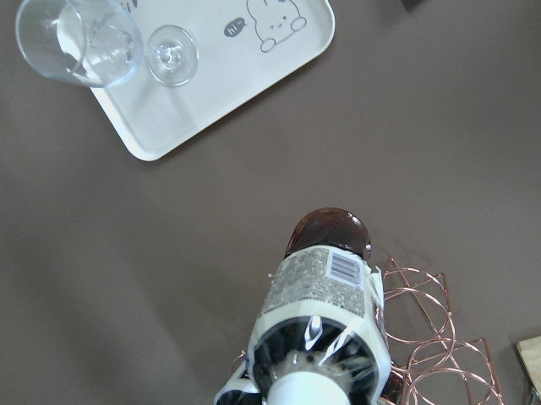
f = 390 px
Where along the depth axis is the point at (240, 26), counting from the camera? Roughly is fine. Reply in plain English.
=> The point at (240, 26) lies at roughly 45 cm from the camera.
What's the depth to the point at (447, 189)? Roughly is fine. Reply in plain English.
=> In camera coordinates, the point at (447, 189) has a depth of 45 cm.
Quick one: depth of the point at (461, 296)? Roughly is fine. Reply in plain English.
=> Looking through the camera, the point at (461, 296) is about 47 cm away.
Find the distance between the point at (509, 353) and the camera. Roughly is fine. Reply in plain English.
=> The estimated depth of the point at (509, 353) from the camera is 48 cm.
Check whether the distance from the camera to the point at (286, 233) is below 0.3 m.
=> no
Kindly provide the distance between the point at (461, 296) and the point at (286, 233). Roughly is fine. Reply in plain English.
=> Measured in 3D, the distance from the point at (461, 296) to the point at (286, 233) is 23 cm.
